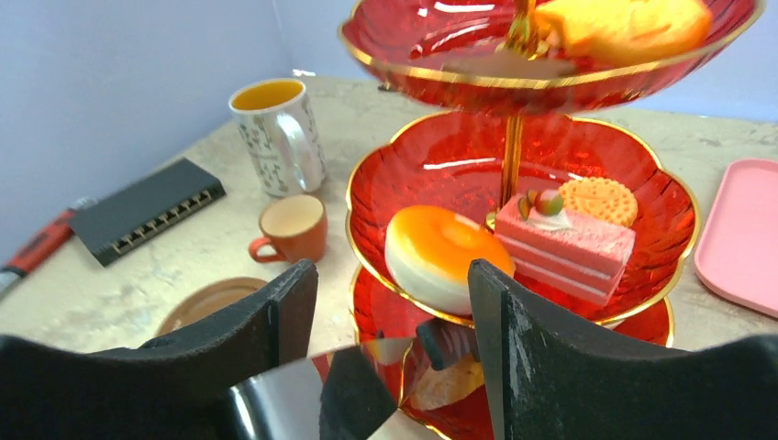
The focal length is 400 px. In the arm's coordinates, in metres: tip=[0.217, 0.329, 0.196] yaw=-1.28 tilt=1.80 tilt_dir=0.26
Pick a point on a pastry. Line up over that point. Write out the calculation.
Pastry: at (436, 240)
Going straight down, the gripper lands: below the picture
Gap right in the picture ≈ 0.017 m
Gap up in the picture ≈ 0.043 m
Picture right, in the arm's axes = (cos(yaw), sin(yaw)) = (cos(-1.28), sin(-1.28)) = (0.287, -0.958)
Picture up, in the arm's axes = (-sin(yaw), cos(yaw)) = (0.958, 0.287)
Move = gap right × picture right + gap up × picture up = 0.017 × (0.287, -0.958) + 0.043 × (0.958, 0.287) = (0.046, -0.004) m
Goal = tip + move = (0.217, 0.329) + (0.046, -0.004) = (0.263, 0.325) m
Distance to move = √(0.046² + (-0.004)²) = 0.046 m
Lined up already (within 0.02 m)? 0.046 ≥ 0.02, so no
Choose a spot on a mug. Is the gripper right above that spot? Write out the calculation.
Mug: at (295, 144)
Going straight down, the gripper lands: below the picture
Gap right in the picture ≈ -0.115 m
Gap up in the picture ≈ 0.267 m
Picture right, in the arm's axes = (cos(yaw), sin(yaw)) = (cos(-1.28), sin(-1.28)) = (0.287, -0.958)
Picture up, in the arm's axes = (-sin(yaw), cos(yaw)) = (0.958, 0.287)
Move = gap right × picture right + gap up × picture up = -0.115 × (0.287, -0.958) + 0.267 × (0.958, 0.287) = (0.223, 0.187) m
Goal = tip + move = (0.217, 0.329) + (0.223, 0.187) = (0.440, 0.516) m
Distance to move = √(0.223² + 0.187²) = 0.291 m
Lined up (within 0.02 m)? 0.291 ≥ 0.02, so no
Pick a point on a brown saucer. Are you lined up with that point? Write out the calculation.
Brown saucer: at (225, 292)
Going straight down, the gripper lands: below the picture
Gap right in the picture ≈ -0.172 m
Gap up in the picture ≈ 0.128 m
Picture right, in the arm's axes = (cos(yaw), sin(yaw)) = (cos(-1.28), sin(-1.28)) = (0.287, -0.958)
Picture up, in the arm's axes = (-sin(yaw), cos(yaw)) = (0.958, 0.287)
Move = gap right × picture right + gap up × picture up = -0.172 × (0.287, -0.958) + 0.128 × (0.958, 0.287) = (0.073, 0.202) m
Goal = tip + move = (0.217, 0.329) + (0.073, 0.202) = (0.290, 0.531) m
Distance to move = √(0.073² + 0.202²) = 0.215 m
Lined up (within 0.02 m)? 0.215 ≥ 0.02, so no
